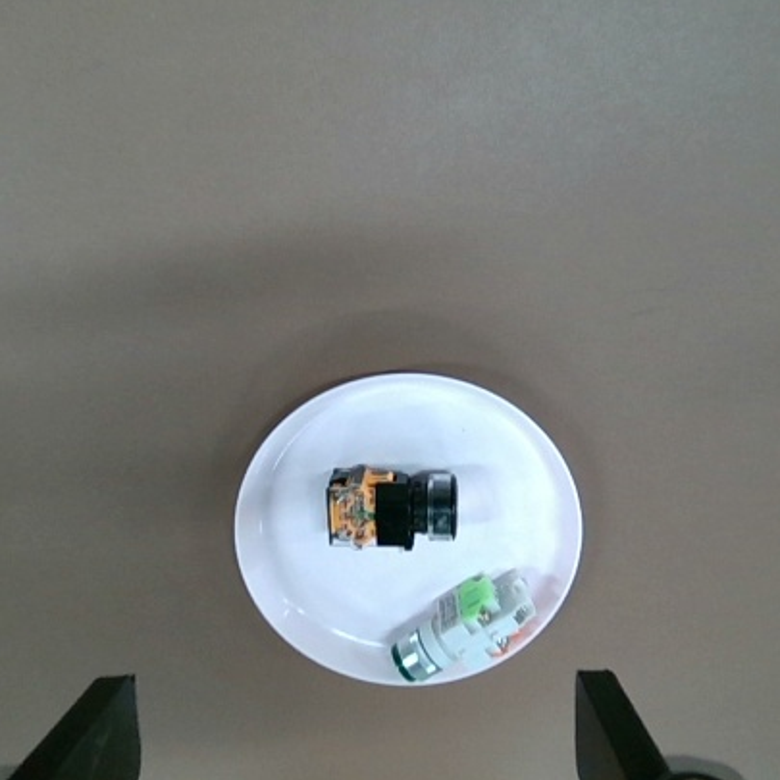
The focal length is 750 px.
[request] The white plate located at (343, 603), left or right of the fingertips, and how much? Answer in millimetres. Tell me briefly.
[reply] 22mm to the left, roughly.
[request] Determine the axial distance between the fingertips and the white plate. Answer in millimetres. Tell me briefly.
[reply] Around 256mm to go.
